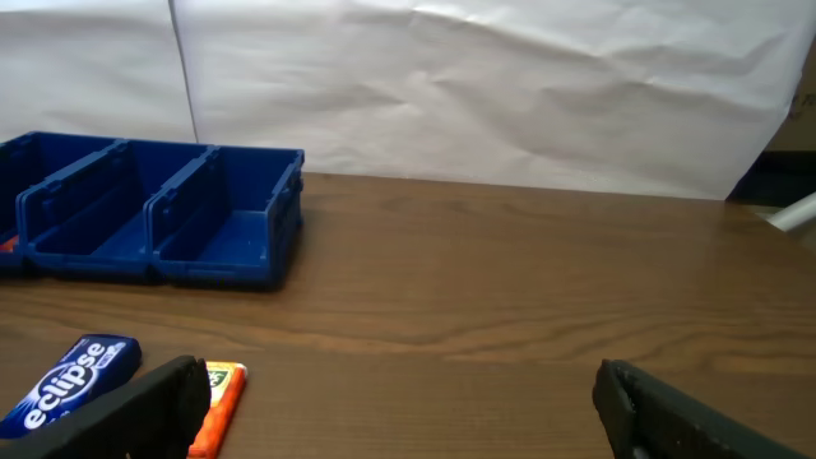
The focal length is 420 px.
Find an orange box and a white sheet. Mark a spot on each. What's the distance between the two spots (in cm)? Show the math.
Orange box: pixel (227, 371), depth ≈ 28.0 cm
White sheet: pixel (590, 94), depth ≈ 56.0 cm
Gap across the image ≈ 46.4 cm
Depth gap = 56.0 - 28.0 = 28.0 cm
Straight-line distance = sqrt(gap across the image^2 + depth gap^2) = sqrt(46.4^2 + 28.0^2) = 54.2 cm
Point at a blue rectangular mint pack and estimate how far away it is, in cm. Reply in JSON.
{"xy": [100, 362], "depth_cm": 26.8}
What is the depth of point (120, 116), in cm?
56.7
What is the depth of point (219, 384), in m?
0.271
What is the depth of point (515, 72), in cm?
54.2
